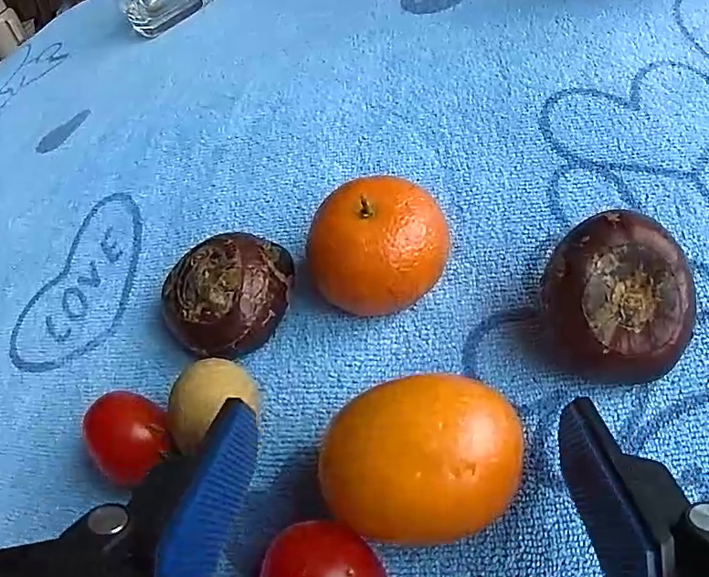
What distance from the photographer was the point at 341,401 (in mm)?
150

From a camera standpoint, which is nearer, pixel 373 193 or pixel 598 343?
pixel 598 343

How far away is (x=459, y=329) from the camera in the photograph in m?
0.153

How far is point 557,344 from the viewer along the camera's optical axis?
5.06 inches

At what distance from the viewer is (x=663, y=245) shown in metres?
0.121

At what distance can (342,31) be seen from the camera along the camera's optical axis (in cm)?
26.2

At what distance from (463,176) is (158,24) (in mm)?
267

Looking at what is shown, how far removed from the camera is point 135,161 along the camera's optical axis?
238mm

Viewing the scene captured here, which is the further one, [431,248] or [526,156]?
[526,156]

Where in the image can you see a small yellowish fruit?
(214,399)

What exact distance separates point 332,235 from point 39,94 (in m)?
0.305

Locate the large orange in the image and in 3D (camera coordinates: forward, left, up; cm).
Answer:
(421, 458), at (10.5, -1.3, -3.3)

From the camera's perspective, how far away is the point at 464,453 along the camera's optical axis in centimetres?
10.4

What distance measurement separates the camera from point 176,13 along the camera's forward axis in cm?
33.3

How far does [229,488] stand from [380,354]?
6.6 cm

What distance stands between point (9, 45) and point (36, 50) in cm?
147.3

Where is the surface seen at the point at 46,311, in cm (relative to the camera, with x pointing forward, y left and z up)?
(20.0, 12.3, -1.0)

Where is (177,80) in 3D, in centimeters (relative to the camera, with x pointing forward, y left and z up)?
(27.4, 9.6, 10.9)

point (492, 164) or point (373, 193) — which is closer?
point (373, 193)
